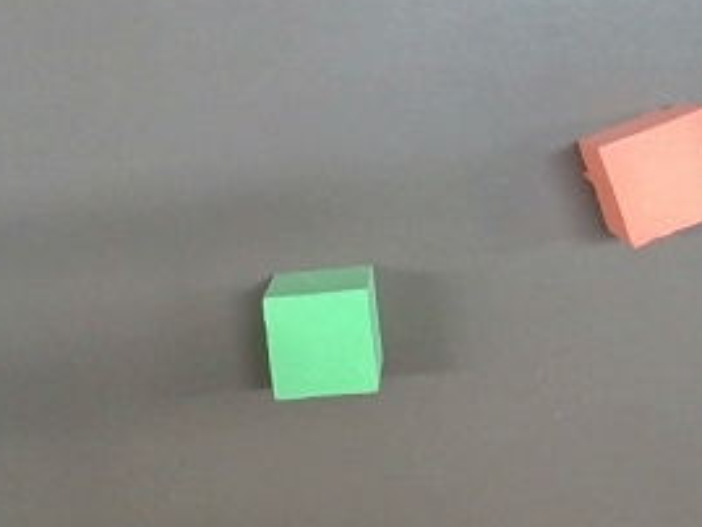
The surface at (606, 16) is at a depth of 57.8 cm.
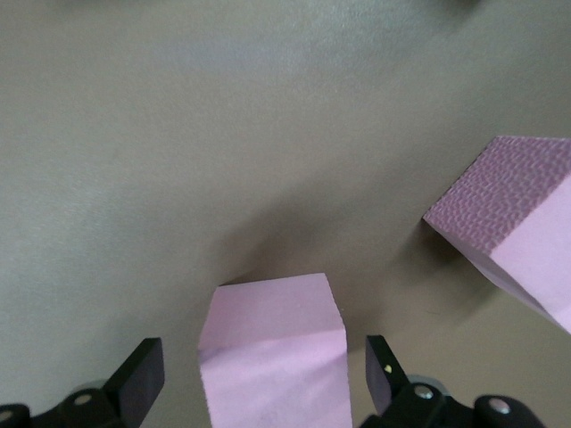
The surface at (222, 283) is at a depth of 19.4 cm.
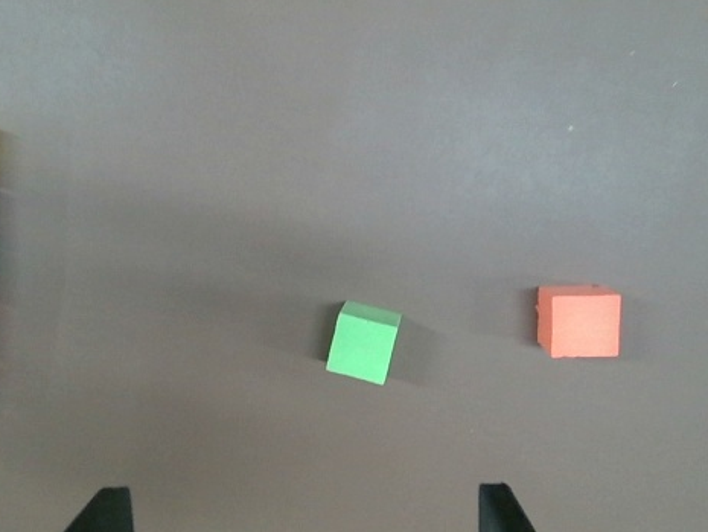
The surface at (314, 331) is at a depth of 63.4 cm.
